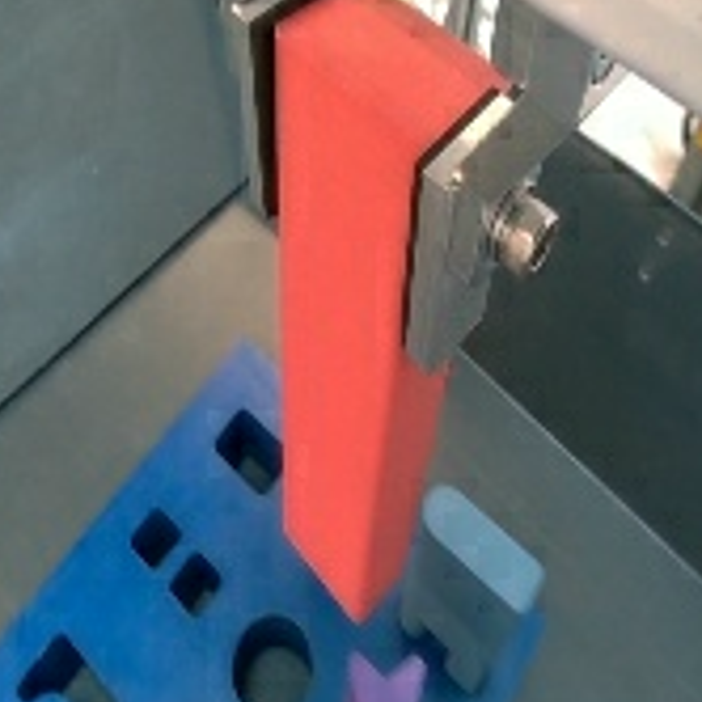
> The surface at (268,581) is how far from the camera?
368 millimetres
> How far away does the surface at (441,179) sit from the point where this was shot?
112 millimetres
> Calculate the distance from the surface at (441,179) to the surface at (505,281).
360 millimetres
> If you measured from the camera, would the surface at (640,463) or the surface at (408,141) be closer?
The surface at (408,141)
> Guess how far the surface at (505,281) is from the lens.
461 millimetres
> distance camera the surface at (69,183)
485 millimetres
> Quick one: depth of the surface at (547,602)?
423 millimetres
